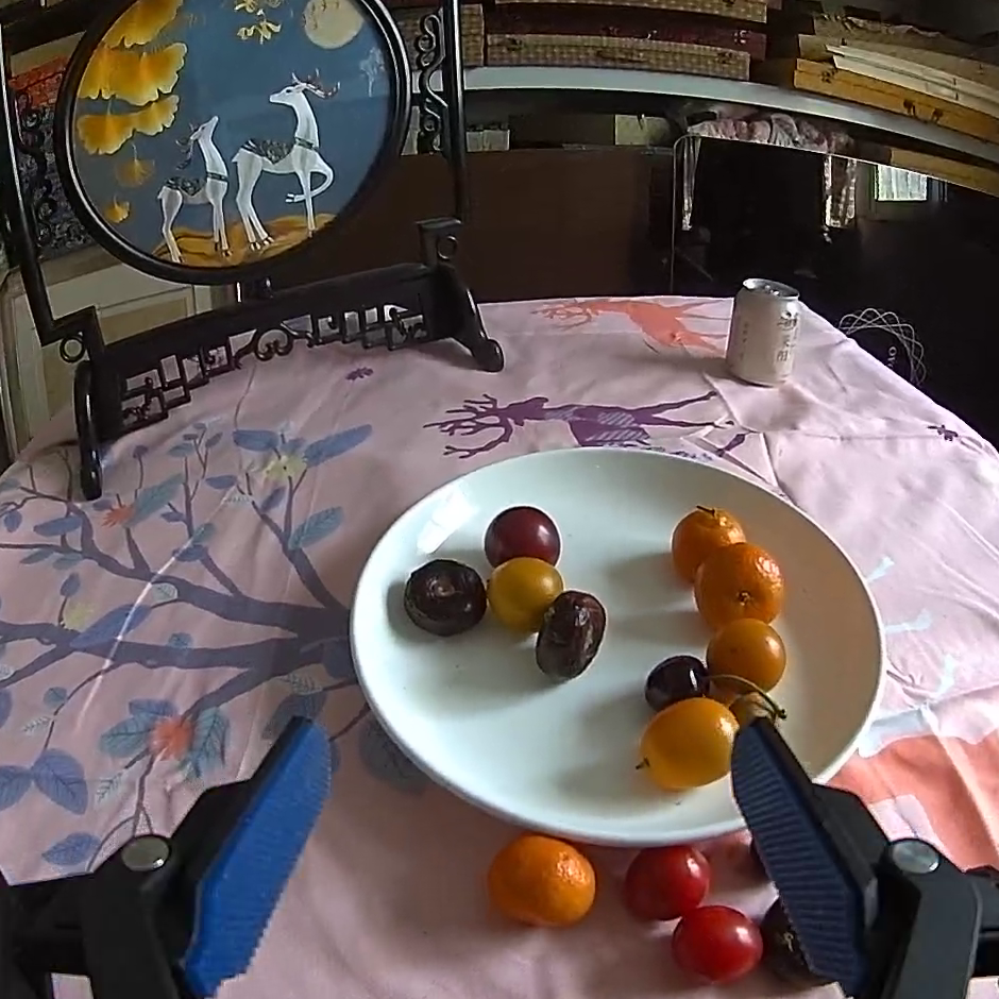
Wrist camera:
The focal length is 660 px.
Query: Putting the tangerine at (541, 881) and the pale drink can at (766, 310) in a lunchbox without changing their sideways order in the image, on which side does the pale drink can at (766, 310) end up: left or right?
Result: Right.
Query: Bucketing x into two bins where bin 0 is the left half, which does the pale drink can at (766, 310) fall in, column 0 or column 1?
Result: Column 1.
Query: If the gripper always grabs whichever remaining object is closest to the camera, would it grab the dark wrinkled fruit at (441, 593) later than the pale drink can at (766, 310)?
Result: No.
Query: If the only one of the dark wrinkled fruit at (441, 593) and the tangerine at (541, 881) left unmoved is the one nearest the lens, is the dark wrinkled fruit at (441, 593) left unmoved?
Result: No.
Query: If someone claimed the pale drink can at (766, 310) is smaller than the tangerine at (541, 881), would they be in error?
Result: Yes.
Query: Does reaching the tangerine at (541, 881) with the camera take a longer move than reaching the pale drink can at (766, 310)?
Result: No.
